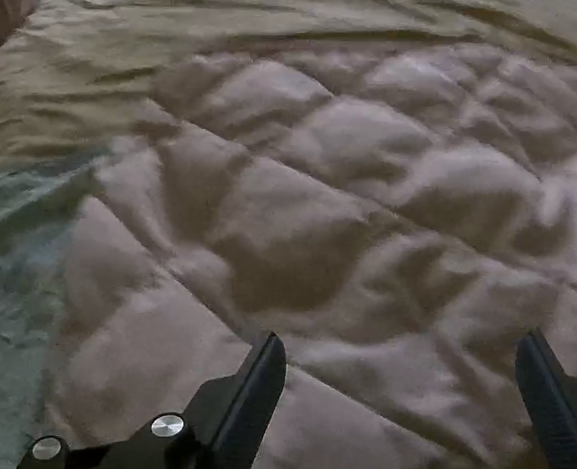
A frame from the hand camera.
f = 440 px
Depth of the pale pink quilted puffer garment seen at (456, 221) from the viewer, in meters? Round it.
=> 0.16 m.
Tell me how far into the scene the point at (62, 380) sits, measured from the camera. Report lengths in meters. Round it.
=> 0.14 m.
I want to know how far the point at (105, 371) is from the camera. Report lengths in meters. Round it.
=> 0.14 m.
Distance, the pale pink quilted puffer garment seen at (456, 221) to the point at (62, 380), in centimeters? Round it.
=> 16 cm.
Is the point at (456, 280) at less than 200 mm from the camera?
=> Yes.
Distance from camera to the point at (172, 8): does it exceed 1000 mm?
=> No.
